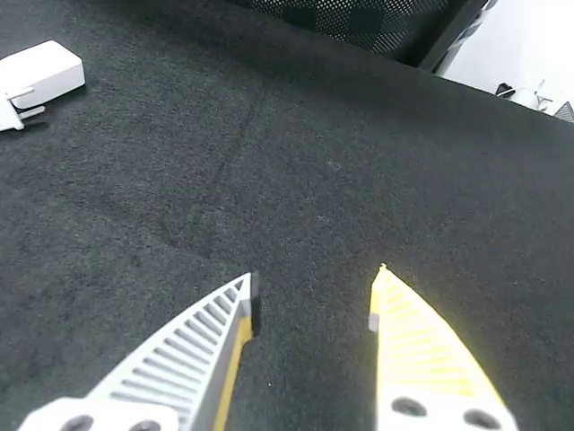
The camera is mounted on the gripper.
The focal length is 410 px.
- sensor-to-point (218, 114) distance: 280 mm
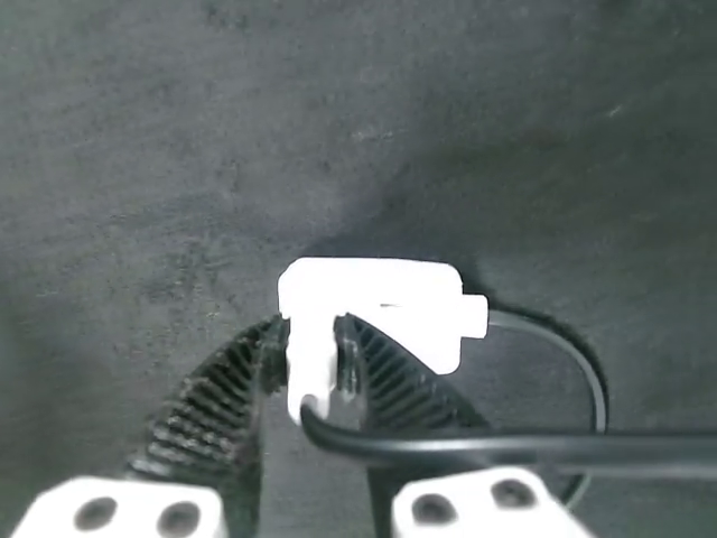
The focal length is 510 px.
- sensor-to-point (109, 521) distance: 74 mm
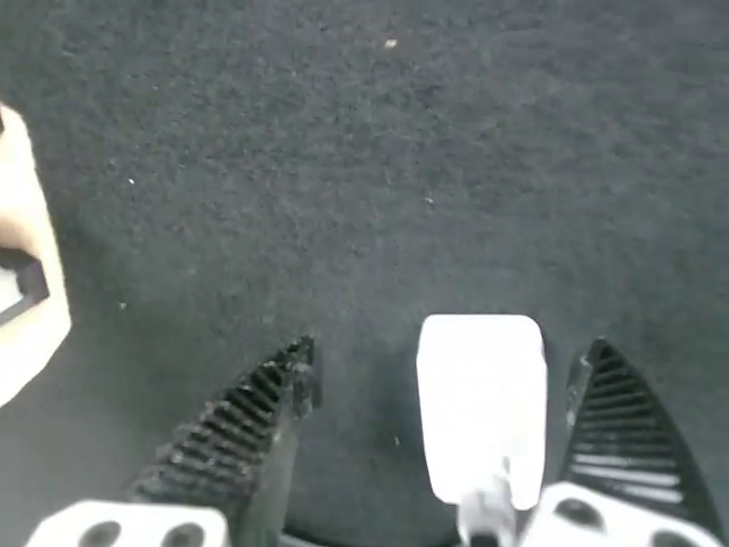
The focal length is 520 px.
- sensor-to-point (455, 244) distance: 131 mm
